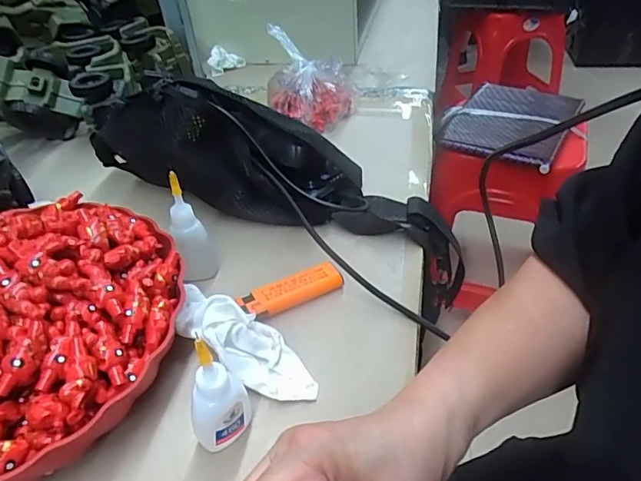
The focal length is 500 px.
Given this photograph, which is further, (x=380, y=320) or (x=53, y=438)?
(x=380, y=320)

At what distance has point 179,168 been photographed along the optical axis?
1.430ft

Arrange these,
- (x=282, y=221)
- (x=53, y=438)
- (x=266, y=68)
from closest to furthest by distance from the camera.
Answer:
(x=53, y=438)
(x=282, y=221)
(x=266, y=68)

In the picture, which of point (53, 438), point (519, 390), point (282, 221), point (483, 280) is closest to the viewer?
point (53, 438)

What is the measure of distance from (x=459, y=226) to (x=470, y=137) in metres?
0.447

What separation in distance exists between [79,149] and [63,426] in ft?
1.450

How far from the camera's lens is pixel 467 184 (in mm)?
1044

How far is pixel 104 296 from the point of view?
288 millimetres

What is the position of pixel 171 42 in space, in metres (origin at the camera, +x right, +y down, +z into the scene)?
(-0.205, -0.273, 0.683)

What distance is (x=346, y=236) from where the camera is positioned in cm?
43.2

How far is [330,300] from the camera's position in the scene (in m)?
0.374

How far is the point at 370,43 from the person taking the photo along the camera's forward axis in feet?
2.901

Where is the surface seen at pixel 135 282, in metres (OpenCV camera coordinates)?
(-0.115, 0.026, 0.307)

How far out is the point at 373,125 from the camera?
1.981 feet

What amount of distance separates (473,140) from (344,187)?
27.27 inches

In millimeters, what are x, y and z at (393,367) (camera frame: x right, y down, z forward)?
(49, 85, 331)

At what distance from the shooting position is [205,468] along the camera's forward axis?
28.1cm

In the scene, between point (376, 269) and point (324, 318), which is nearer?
point (324, 318)

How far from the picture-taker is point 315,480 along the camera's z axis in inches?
8.21

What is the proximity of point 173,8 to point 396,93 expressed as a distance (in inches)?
14.27

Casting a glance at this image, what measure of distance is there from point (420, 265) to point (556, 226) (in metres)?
0.109

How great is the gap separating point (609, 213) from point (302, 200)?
0.765 ft

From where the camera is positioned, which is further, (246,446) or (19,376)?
(246,446)
